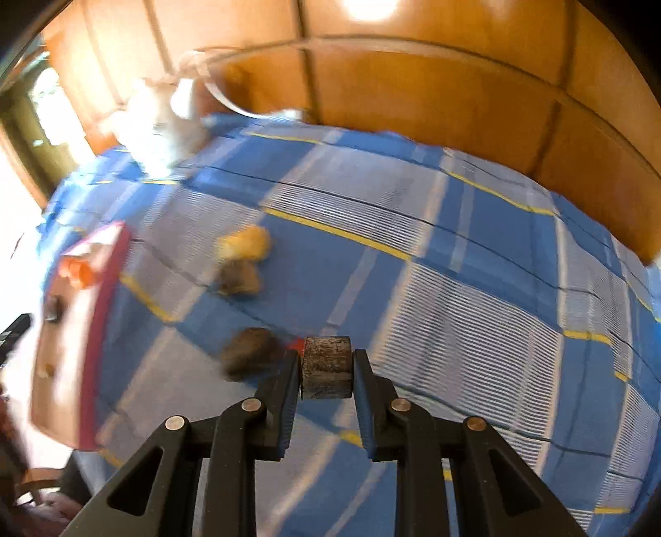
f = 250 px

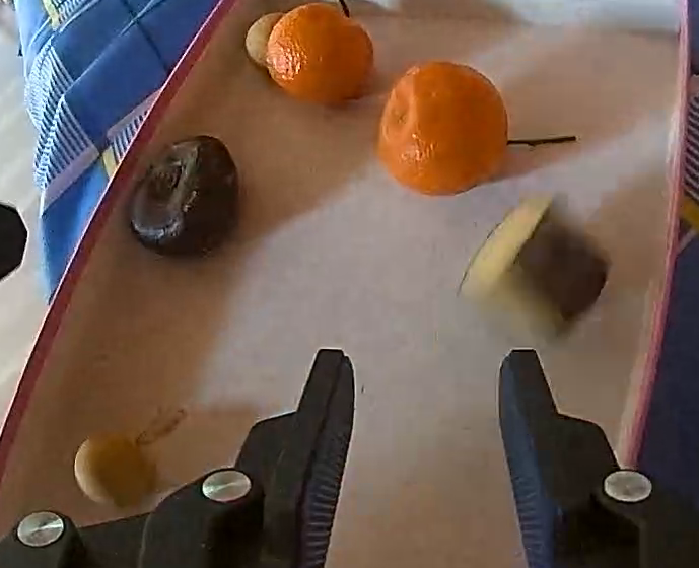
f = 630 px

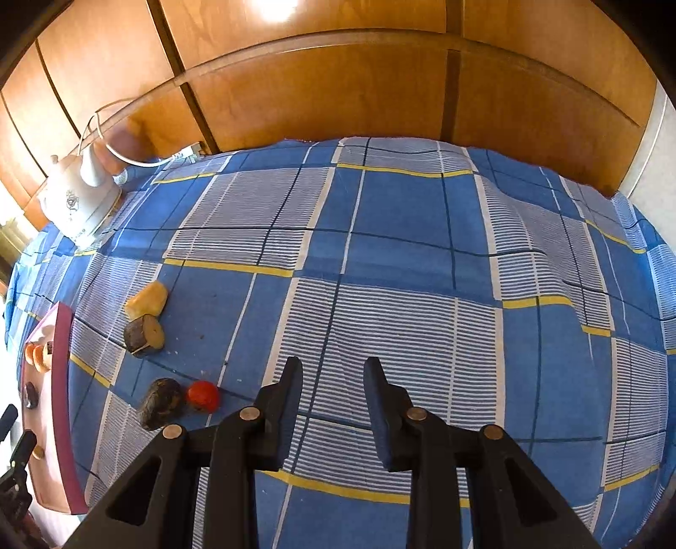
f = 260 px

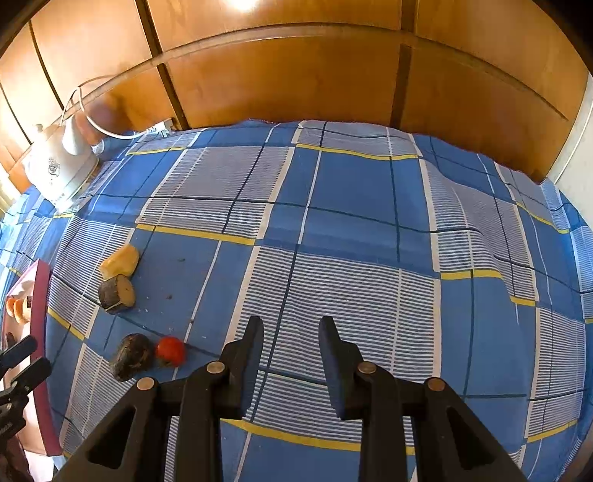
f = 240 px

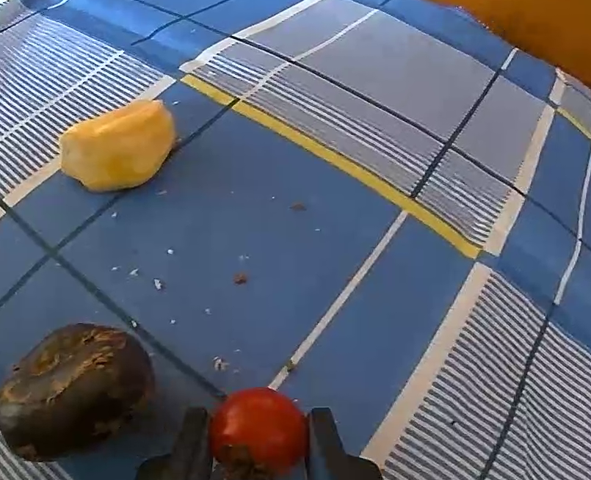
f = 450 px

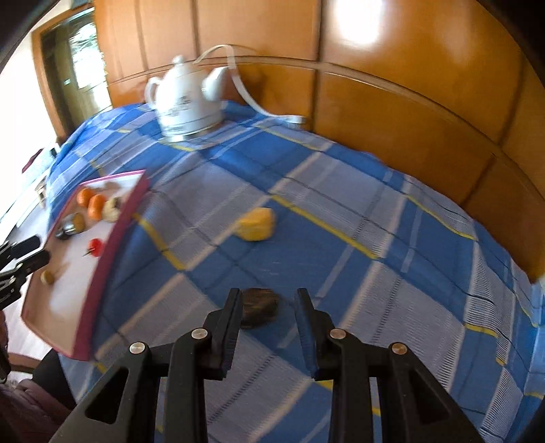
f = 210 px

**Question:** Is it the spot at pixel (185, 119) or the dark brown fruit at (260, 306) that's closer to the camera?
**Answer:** the dark brown fruit at (260, 306)

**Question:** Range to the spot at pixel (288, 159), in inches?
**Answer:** That's 13.6 in.

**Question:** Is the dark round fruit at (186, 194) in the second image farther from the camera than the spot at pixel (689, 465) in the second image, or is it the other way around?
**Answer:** The dark round fruit at (186, 194) in the second image is farther.

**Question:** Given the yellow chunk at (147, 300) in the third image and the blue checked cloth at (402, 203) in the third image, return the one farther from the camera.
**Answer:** My answer is the blue checked cloth.

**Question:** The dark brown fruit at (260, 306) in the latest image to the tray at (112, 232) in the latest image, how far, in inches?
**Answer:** My estimate is 8.4 in.

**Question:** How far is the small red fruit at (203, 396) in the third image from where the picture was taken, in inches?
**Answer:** Close to 6.2 in.

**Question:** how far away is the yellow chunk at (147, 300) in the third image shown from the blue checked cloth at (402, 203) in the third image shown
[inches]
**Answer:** ~10.6 in

